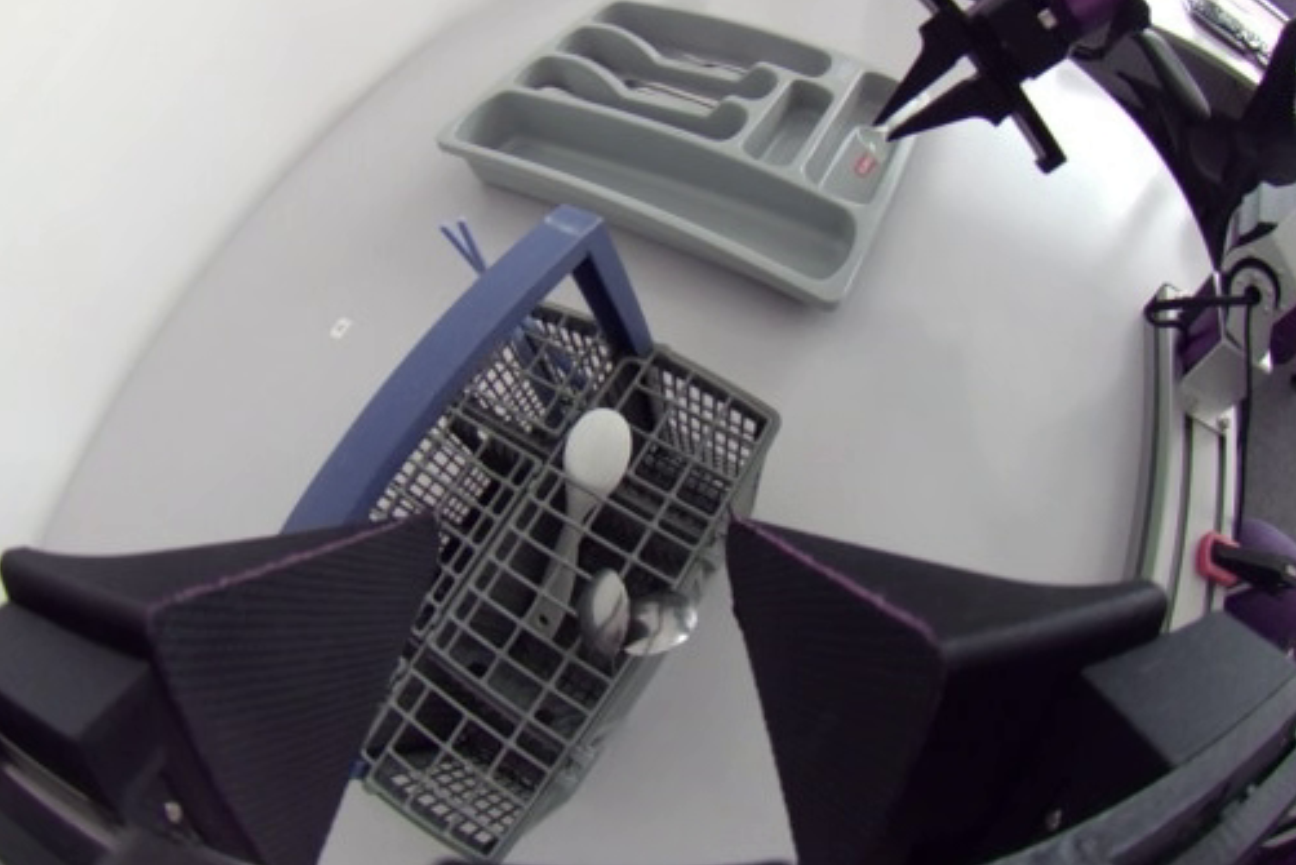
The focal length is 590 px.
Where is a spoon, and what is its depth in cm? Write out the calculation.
Location: (600, 435)
Edges: (551, 637), (608, 409)
Apparent size = √((608 − 551)² + (637 − 409)²) = 235 px
Physical size ≈ 9.0 cm
Distance from the camera = focal length × physical size ÷ apparent size = 590 × 9.0 ÷ 235 = 22.6 cm
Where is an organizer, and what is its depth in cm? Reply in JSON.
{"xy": [768, 187], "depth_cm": 41.0}
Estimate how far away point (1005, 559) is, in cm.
28.4
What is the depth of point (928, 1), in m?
0.26
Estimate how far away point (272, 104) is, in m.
0.55
